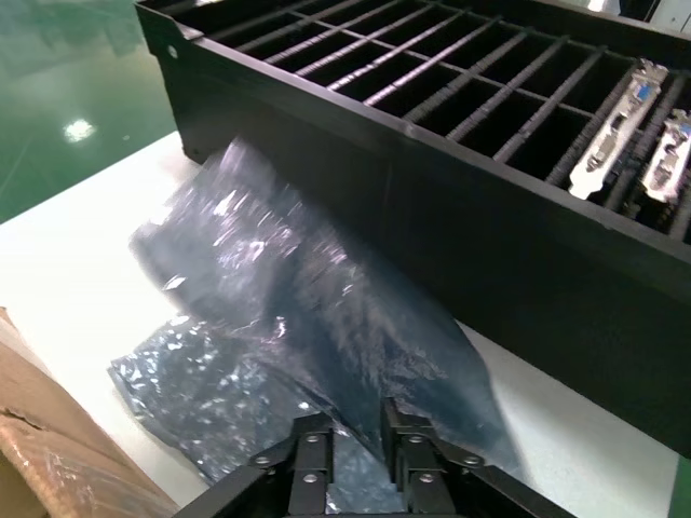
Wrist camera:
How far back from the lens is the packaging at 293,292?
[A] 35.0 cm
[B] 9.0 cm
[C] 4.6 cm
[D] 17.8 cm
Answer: A
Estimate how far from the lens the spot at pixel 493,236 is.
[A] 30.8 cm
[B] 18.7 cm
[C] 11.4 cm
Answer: A
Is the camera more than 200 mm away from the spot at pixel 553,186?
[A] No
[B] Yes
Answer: B
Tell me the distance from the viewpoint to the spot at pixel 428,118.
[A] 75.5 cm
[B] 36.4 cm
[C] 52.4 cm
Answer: B
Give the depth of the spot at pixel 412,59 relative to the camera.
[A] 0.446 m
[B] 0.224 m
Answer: A
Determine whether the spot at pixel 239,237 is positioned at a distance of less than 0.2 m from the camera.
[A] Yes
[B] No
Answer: B
